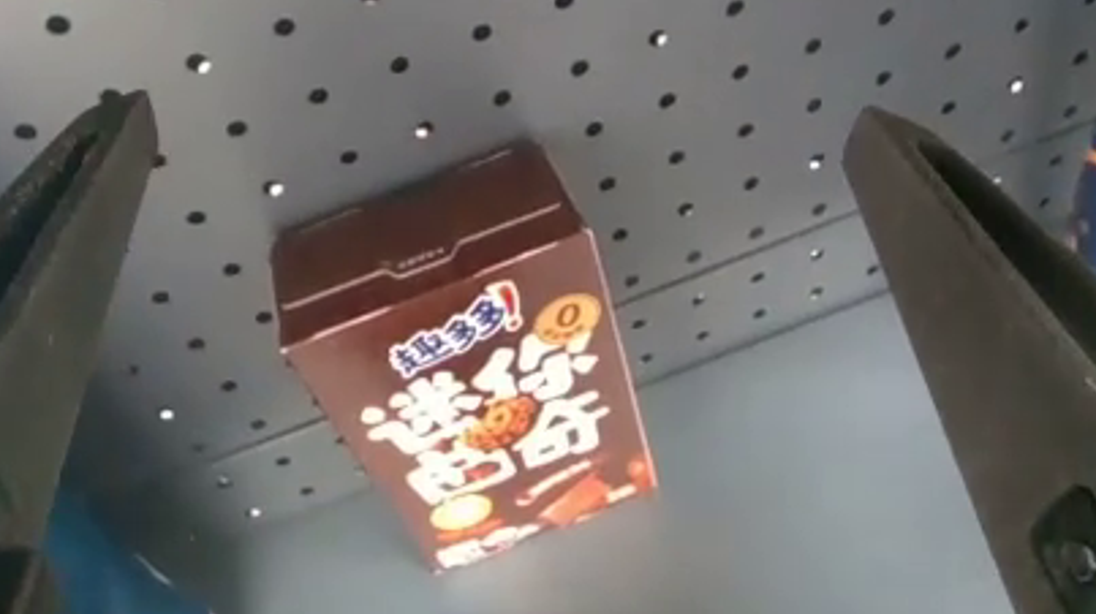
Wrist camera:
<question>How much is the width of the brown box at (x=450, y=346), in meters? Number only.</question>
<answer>0.087</answer>
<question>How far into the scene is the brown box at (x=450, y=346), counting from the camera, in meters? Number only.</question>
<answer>0.254</answer>
